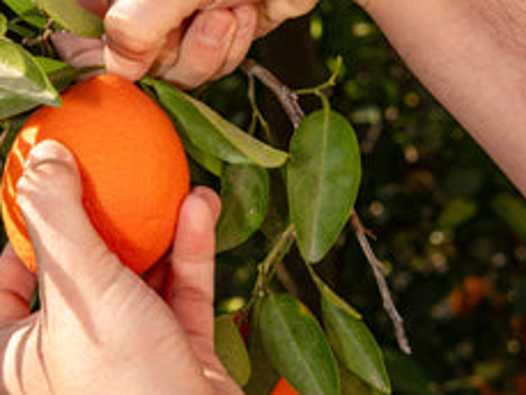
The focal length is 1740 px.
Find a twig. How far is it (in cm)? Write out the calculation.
Location: (354, 217)
Edges: (249, 58), (410, 352)
Apparent span = sqrt((410 - 249)^2 + (352 - 58)^2) = 335 px
Real span ≈ 13.2 cm
Depth = focal length * real span / apparent span = 1740 * 13.2 / 335 = 68.6 cm
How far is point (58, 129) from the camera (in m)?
0.631
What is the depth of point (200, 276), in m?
0.663
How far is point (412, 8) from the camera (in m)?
0.746
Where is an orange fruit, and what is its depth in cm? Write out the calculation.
Location: (109, 168)
Edges: (58, 106), (168, 246)
Apparent span = sqrt((168 - 58)^2 + (246 - 106)^2) = 178 px
Real span ≈ 6.5 cm
Depth = focal length * real span / apparent span = 1740 * 6.5 / 178 = 63.5 cm
